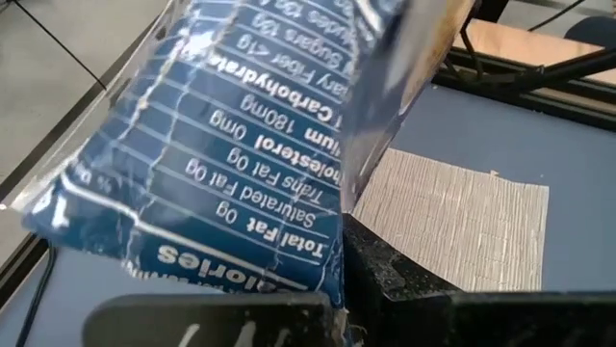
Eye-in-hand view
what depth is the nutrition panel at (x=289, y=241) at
about 0.069m
